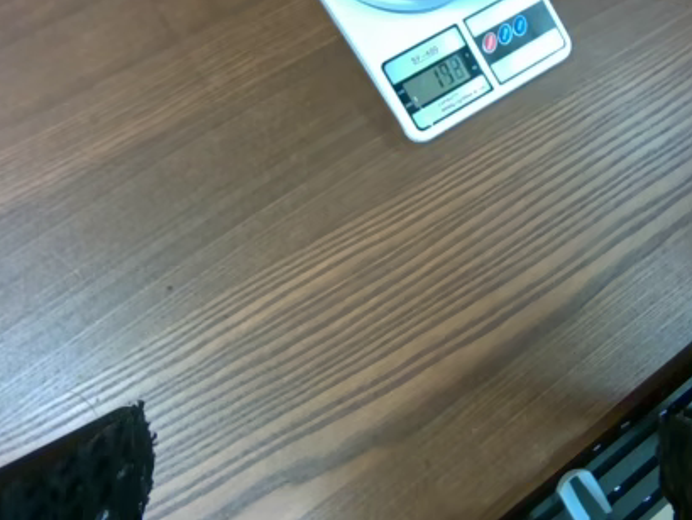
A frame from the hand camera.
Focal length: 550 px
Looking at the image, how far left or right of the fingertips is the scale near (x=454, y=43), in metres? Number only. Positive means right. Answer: 0.025
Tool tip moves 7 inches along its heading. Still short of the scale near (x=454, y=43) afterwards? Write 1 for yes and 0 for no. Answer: 1
